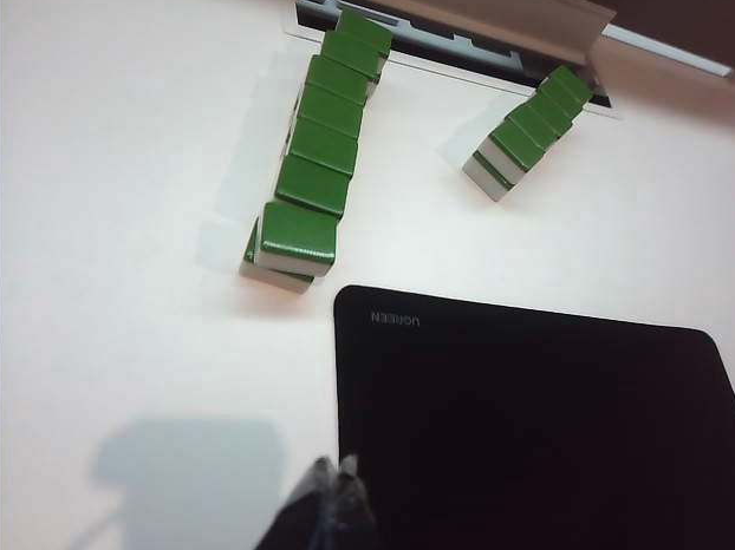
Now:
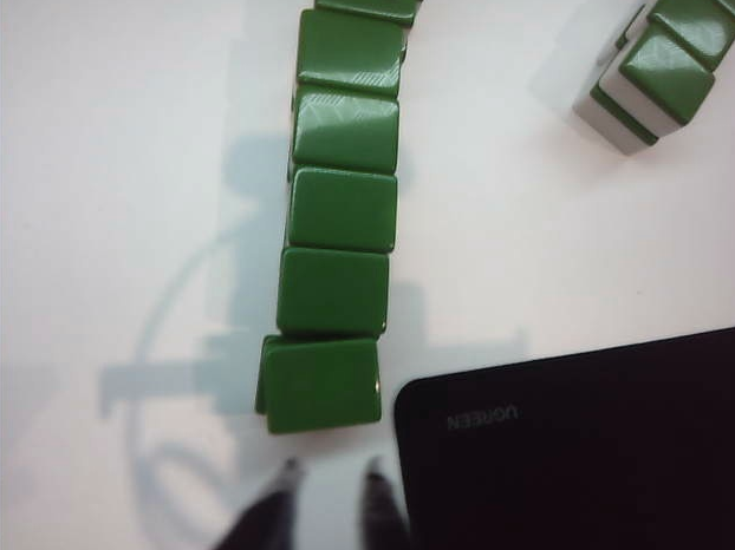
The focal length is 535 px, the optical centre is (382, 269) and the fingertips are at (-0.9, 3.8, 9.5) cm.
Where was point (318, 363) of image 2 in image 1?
[300, 218]
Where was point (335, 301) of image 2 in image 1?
[313, 189]
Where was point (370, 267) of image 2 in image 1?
[337, 179]
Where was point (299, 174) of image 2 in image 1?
[300, 119]
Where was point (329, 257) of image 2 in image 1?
[312, 166]
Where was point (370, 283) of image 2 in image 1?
[336, 188]
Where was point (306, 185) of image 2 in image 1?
[304, 127]
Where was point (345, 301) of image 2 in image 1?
[320, 192]
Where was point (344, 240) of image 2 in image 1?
[323, 160]
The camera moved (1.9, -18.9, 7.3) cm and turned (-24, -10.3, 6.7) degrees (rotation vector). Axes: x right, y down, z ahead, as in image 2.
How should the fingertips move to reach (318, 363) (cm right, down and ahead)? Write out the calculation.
In image 1: (300, 218)
Lens distortion: small
Without the rotation = (300, 218) rotated by (24, 10.3, -6.7) degrees = (373, -25)
Shift in y = -25 - 363 = -388 px
Pixels from centre = -25 - 269 = -294 px
Depth = (focal length * move down - pixels from centre * move ahead) / shift = (535 * (-18.9) - (-294) * 7.3) / (-388) = (-10111.5 - (-2146.2)) / (-388) = -7965.3 / (-388) = 20.5 cm
Right of the camera = (x - centre x) * depth / focal length = (318 - 382) * 20.5 / 535 = -2.5 cm
Down from the camera = (y - centre y) * depth / focal length = (363 - 269) * 20.5 / 535 = 3.6 cm
From the fingertips = (right, down, depth) - fingertips = (-2.5, 3.6, 20.5) - (-0.9, 3.8, 9.5) = (-1.6, -0.2, 11.0) cm
Between the fingers? no
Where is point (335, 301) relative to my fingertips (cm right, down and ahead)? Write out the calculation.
In image 1: (313, 189)
Lens distortion: small
Without the rotation = (313, 189) rotated by (24, 10.3, -6.7) degrees = (382, -65)
Shift in y = -65 - 301 = -366 px
Pixels from centre = -65 - 269 = -334 px
Depth = (focal length * move down - pixels from centre * move ahead) / shift = (535 * (-18.9) - (-334) * 7.3) / (-366) = (-10111.5 - (-2438.2)) / (-366) = -7673.3 / (-366) = 21.0 cm
Right of the camera = (x - centre x) * depth / focal length = (335 - 382) * 21.0 / 535 = -1.8 cm
Down from the camera = (y - centre y) * depth / focal length = (301 - 269) * 21.0 / 535 = 1.3 cm
From the fingertips = (right, down, depth) - fingertips = (-1.8, 1.3, 21.0) - (-0.9, 3.8, 9.5) = (-0.9, -2.5, 11.5) cm
Between the fingers? no
